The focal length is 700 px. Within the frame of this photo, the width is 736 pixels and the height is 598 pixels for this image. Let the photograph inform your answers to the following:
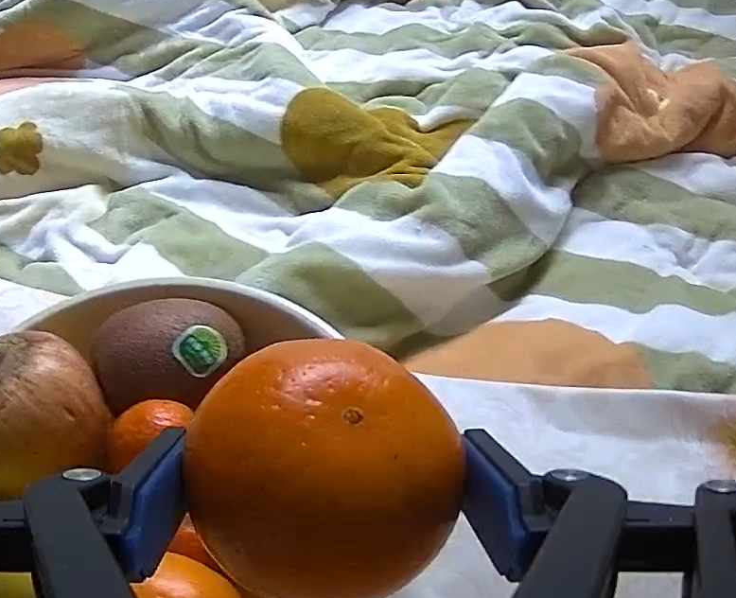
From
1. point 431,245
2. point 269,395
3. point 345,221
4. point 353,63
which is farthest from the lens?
point 353,63

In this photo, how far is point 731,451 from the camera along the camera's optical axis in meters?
0.272

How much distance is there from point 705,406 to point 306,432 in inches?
9.28

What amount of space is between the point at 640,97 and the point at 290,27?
0.447 meters

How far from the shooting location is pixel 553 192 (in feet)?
2.040

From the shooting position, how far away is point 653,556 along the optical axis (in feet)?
0.291

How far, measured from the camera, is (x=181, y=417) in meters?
0.237

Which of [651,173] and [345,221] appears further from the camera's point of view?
[651,173]

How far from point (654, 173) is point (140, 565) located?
685 millimetres

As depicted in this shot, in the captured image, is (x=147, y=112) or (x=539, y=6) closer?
(x=147, y=112)

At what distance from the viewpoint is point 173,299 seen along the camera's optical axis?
282 mm

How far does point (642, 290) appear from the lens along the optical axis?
566 millimetres

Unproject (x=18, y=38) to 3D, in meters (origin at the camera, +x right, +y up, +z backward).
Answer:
(-0.435, 0.327, -0.765)

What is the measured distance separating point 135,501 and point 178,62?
0.768 meters

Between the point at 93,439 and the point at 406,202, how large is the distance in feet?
1.180

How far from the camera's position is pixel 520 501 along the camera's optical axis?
0.101 metres

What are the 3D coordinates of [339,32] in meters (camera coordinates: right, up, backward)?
(-0.034, 0.343, -0.868)

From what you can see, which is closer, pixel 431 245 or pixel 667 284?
pixel 431 245

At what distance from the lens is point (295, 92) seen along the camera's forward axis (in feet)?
2.191

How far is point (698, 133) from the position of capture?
0.687 m

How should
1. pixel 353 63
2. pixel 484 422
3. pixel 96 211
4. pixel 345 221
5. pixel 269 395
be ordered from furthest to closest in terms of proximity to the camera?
pixel 353 63
pixel 96 211
pixel 345 221
pixel 484 422
pixel 269 395

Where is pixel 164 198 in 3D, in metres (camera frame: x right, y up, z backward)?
(-0.196, 0.097, -0.656)

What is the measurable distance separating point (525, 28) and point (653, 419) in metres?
0.649
